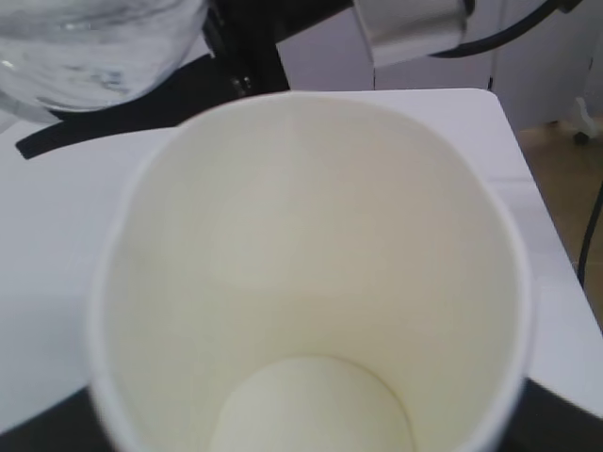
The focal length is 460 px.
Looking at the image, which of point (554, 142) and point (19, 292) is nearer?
point (19, 292)

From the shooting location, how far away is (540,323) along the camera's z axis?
0.283m

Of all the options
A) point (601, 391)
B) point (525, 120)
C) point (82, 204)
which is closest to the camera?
point (601, 391)

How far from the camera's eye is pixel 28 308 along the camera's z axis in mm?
325

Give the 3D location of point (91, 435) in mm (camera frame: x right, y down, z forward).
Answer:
(-29, 31, 64)

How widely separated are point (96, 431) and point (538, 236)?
1.135ft

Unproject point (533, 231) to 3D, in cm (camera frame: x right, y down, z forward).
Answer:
(17.4, 1.5, 35.0)

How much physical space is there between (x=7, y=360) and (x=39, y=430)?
0.274 metres

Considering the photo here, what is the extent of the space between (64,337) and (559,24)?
1.786 metres

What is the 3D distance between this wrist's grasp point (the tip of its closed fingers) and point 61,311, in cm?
26.3

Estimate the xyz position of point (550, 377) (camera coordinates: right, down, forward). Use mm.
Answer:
(135, 90, 254)

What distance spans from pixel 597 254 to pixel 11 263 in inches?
60.72

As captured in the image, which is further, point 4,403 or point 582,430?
point 4,403

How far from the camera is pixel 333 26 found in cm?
147.9

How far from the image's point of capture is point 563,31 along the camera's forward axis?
5.252 feet

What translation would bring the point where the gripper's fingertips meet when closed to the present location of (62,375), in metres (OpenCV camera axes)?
(-0.144, 0.062, 0.158)

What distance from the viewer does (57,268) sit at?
0.357m

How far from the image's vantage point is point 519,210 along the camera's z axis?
0.372 m

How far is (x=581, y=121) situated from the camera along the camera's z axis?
6.182 feet

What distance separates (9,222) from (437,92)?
1.564ft

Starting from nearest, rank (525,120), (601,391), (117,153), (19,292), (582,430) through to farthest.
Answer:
1. (582,430)
2. (601,391)
3. (19,292)
4. (117,153)
5. (525,120)

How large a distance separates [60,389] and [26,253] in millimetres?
149

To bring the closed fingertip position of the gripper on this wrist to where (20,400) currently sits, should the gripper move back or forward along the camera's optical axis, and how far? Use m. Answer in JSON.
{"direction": "forward", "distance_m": 0.146}

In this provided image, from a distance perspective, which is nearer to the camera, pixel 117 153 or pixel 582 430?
pixel 582 430

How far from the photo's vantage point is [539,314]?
0.288m

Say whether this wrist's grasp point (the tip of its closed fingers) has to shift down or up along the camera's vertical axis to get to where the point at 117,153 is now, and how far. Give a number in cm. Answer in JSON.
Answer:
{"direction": "up", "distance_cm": 9.7}

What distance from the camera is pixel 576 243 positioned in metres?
1.438
